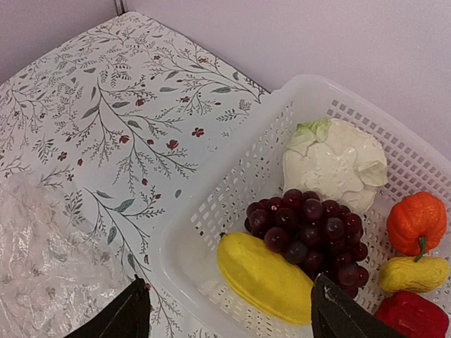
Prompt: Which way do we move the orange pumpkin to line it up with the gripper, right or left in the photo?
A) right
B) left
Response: B)

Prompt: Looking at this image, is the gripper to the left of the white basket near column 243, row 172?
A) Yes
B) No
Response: A)

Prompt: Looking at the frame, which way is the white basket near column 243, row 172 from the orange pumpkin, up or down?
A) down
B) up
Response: B)

